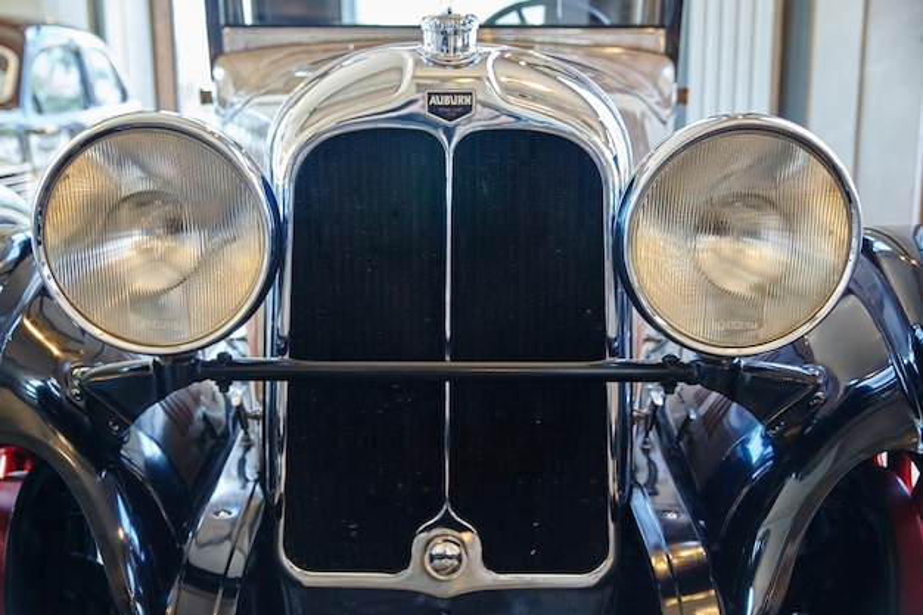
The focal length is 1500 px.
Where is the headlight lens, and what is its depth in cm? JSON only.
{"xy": [737, 235], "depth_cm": 169.4}
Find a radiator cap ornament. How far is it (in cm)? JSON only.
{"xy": [450, 37], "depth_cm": 187.1}
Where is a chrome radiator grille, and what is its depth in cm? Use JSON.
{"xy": [490, 314], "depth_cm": 184.9}
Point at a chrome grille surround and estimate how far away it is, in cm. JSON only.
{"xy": [493, 111], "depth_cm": 180.6}
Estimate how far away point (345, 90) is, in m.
1.84
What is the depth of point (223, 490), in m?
1.95
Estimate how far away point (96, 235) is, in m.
1.68
